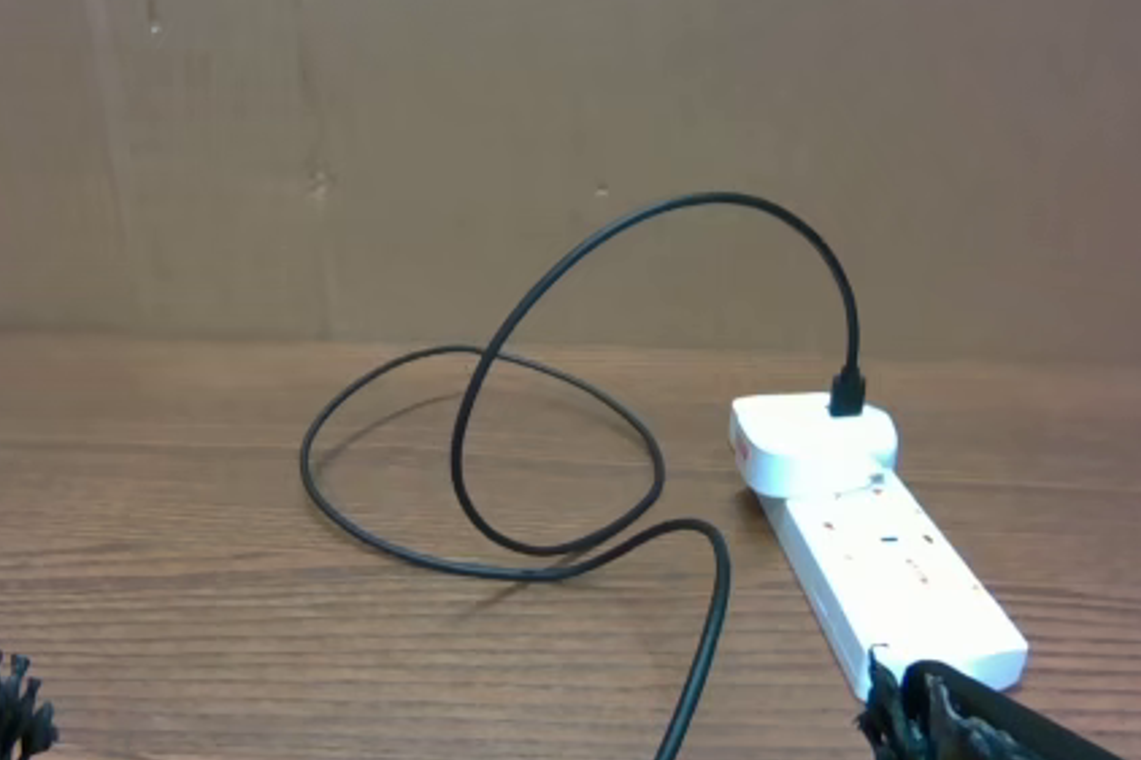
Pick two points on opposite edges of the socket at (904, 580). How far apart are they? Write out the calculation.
Physical size ≈ 6.4 cm
Endpoints: (819, 623), (954, 556)
Size in the image = √((954 - 819)² + (623 - 556)²) = 151 px
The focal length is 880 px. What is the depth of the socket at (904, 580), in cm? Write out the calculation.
Depth = focal length · physical size / size in the image = 880 · 6.4 / 151 = 37.3 cm
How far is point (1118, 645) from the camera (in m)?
0.34
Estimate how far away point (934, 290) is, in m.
0.58
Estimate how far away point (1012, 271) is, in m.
0.57
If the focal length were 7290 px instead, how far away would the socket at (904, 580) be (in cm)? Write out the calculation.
Depth = focal length · physical size / size in the image = 7290 · 6.4 / 151 = 309.0 cm
